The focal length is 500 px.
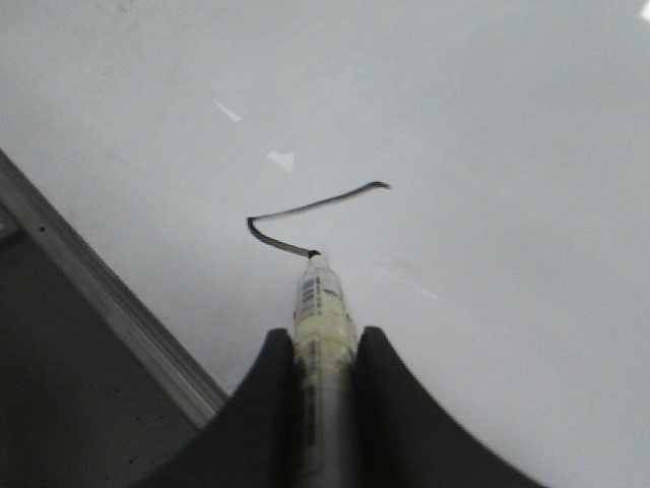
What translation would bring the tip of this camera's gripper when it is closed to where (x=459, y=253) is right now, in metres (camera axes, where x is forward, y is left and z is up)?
(0.056, -0.045, 0.025)

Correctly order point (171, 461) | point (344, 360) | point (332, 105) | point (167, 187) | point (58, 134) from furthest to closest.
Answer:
point (58, 134) > point (167, 187) > point (332, 105) > point (344, 360) > point (171, 461)

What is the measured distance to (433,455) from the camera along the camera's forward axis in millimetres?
68

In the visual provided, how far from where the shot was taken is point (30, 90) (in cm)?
26.0

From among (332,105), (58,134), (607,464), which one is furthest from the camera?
(58,134)

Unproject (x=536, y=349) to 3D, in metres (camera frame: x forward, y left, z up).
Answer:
(0.164, -0.068, -0.038)

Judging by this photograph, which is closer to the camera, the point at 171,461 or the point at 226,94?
the point at 171,461

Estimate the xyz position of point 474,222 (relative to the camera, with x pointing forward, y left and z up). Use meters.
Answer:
(0.171, -0.050, 0.004)

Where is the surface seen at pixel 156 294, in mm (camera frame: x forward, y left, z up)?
(224, 77, -27)

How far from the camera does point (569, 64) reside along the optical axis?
160 millimetres

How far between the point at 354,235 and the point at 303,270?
0.085 ft

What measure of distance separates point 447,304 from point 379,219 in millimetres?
39

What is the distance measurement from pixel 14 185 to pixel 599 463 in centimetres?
28.5

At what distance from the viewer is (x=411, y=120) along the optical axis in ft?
0.590

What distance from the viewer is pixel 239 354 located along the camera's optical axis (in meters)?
0.209

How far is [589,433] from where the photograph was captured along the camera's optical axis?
6.28 inches

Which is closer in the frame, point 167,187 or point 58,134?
point 167,187

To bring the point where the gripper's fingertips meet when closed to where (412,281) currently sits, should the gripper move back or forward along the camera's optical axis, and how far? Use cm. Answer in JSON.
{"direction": "forward", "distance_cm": 6.3}

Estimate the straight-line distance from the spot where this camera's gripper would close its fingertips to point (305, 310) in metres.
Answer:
0.015

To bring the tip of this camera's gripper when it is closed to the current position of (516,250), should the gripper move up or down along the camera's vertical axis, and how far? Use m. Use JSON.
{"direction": "up", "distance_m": 0.026}

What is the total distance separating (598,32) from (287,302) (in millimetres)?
142

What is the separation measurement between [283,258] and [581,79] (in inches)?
4.78

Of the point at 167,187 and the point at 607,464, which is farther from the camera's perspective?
the point at 167,187

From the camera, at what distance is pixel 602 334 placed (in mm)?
157

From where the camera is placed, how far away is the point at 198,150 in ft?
0.709

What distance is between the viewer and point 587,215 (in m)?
0.158

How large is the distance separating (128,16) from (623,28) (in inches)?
8.00
